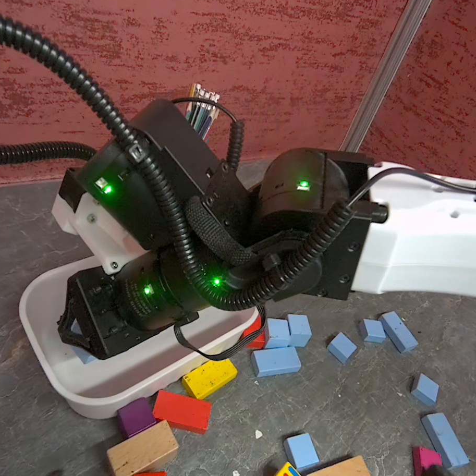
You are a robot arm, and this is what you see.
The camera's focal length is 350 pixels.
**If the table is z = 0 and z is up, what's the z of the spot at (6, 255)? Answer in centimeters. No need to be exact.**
0 cm.

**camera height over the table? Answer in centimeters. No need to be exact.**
39 cm.

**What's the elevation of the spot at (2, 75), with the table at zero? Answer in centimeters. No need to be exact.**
14 cm.

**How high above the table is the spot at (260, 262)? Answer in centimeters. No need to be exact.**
25 cm.

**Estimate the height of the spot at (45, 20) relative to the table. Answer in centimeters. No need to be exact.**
21 cm.

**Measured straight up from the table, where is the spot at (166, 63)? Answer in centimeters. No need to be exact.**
17 cm.

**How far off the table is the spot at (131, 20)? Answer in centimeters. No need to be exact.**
22 cm.

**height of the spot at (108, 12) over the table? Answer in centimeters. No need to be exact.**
22 cm.

